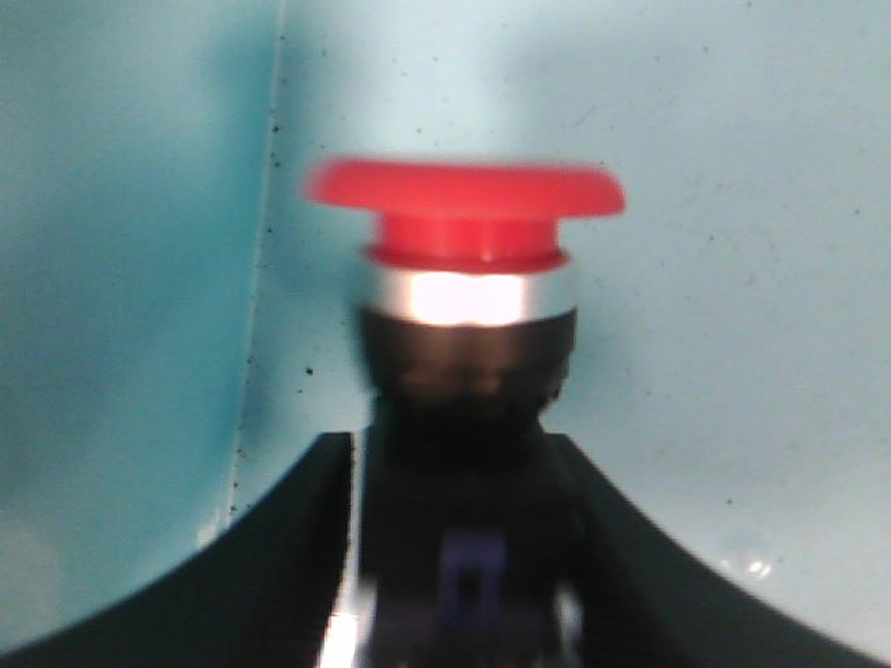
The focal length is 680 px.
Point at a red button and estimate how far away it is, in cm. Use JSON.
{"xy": [475, 219], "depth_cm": 9.3}
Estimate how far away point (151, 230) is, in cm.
16.2
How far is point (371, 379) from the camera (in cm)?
9.6
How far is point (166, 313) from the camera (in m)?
0.161
